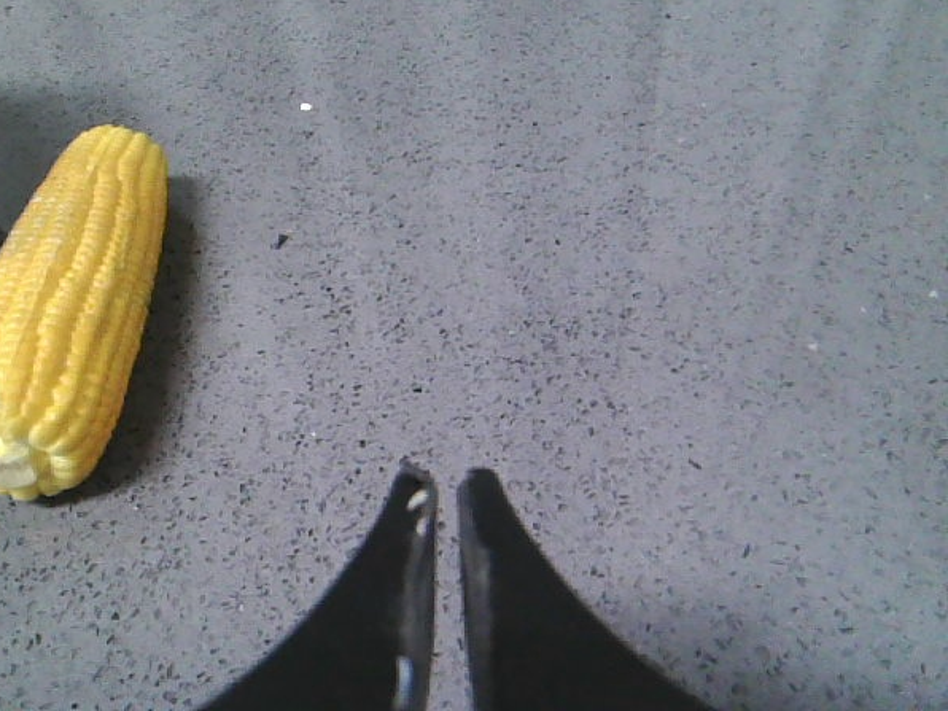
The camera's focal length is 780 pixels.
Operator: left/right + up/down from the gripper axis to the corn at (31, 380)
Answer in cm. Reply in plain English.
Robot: You'd move 11.2 centimeters left and 2.1 centimeters down.
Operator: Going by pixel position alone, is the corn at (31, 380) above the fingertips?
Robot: Yes.
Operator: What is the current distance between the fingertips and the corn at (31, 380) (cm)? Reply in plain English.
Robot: Distance from the fingertips to the corn at (31, 380): 14.9 centimeters.
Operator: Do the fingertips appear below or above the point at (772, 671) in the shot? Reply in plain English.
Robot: In the shot, the fingertips are above the point at (772, 671).
